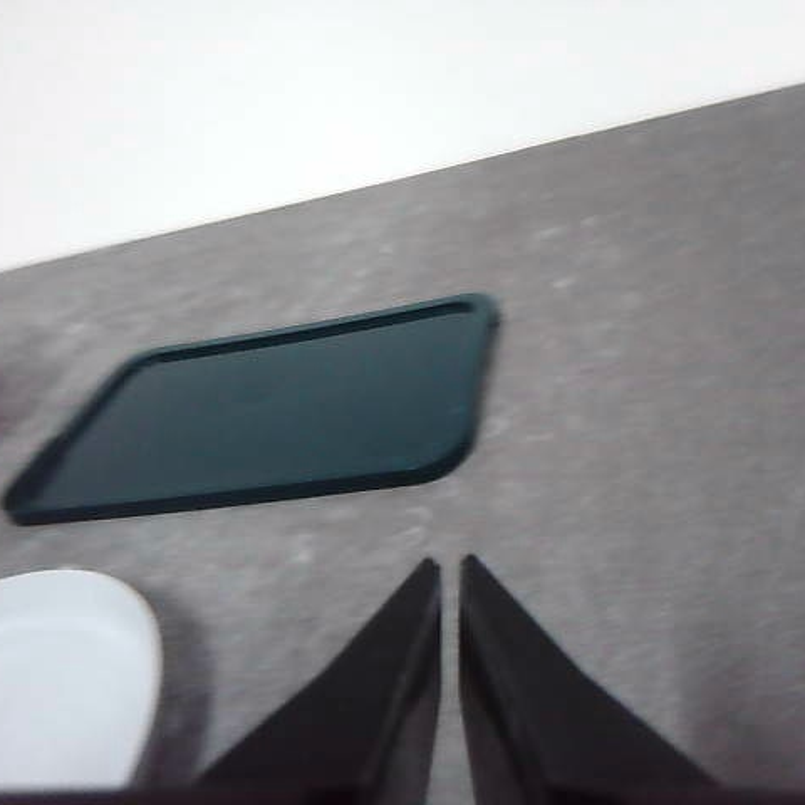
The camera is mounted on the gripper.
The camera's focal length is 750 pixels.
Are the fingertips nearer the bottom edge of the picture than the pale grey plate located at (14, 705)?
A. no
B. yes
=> A
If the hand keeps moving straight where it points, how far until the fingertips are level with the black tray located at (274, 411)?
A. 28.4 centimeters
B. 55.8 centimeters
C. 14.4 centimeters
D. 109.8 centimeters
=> A
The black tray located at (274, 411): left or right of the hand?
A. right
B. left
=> B
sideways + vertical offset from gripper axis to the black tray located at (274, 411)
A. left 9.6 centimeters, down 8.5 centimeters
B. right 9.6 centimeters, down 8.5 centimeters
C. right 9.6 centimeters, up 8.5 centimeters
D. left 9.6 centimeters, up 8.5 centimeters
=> A
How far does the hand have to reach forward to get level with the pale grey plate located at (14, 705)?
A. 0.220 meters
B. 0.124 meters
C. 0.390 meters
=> B
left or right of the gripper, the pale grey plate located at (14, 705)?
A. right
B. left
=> B
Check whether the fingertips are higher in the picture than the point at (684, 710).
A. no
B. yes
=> B
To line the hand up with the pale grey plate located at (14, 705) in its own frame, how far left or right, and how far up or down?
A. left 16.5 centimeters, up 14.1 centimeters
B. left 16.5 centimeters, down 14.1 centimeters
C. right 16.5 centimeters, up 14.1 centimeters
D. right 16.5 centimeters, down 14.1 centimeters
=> B
